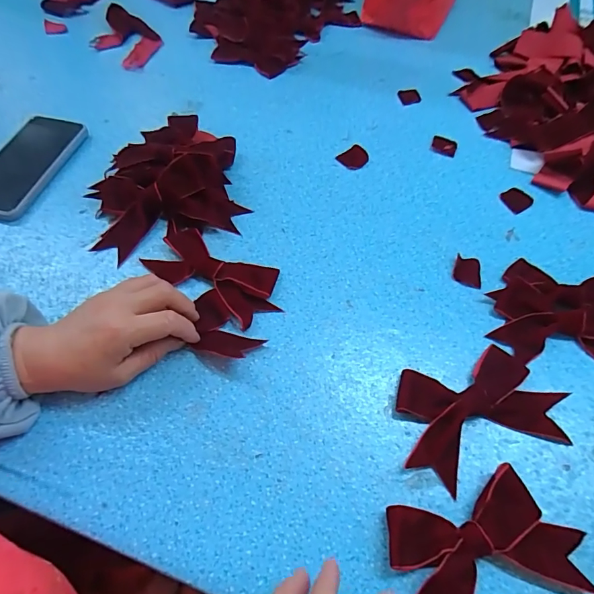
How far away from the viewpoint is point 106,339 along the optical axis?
311 millimetres

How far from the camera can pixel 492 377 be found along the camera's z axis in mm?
352

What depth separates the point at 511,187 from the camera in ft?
1.64

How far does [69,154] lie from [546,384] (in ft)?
1.87

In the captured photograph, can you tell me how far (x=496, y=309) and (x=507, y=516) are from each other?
187 millimetres

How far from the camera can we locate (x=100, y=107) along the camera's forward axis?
22.39 inches

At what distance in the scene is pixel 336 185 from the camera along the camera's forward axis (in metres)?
0.50

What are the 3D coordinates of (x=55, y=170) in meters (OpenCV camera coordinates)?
(-0.284, -0.149, 0.486)

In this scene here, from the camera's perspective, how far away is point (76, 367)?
1.016 ft

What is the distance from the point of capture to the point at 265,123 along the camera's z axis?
22.41 inches

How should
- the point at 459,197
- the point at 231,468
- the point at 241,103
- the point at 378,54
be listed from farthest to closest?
the point at 378,54, the point at 241,103, the point at 459,197, the point at 231,468

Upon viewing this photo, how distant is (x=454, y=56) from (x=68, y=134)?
1.929 ft

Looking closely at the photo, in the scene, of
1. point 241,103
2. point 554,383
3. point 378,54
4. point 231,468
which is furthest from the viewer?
point 378,54

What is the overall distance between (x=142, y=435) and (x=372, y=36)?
72.0cm

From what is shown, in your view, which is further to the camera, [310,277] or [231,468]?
[310,277]

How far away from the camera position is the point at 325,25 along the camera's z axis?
708mm

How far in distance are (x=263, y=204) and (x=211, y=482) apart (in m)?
0.30

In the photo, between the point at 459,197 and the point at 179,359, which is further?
the point at 459,197

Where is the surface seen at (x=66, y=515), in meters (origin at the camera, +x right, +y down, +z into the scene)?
(-0.167, 0.158, 0.291)

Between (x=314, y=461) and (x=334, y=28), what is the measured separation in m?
0.71

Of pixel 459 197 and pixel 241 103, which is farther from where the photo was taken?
pixel 241 103

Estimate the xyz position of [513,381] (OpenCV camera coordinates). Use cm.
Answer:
(18.7, 7.3, 35.0)

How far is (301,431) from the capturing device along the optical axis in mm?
331
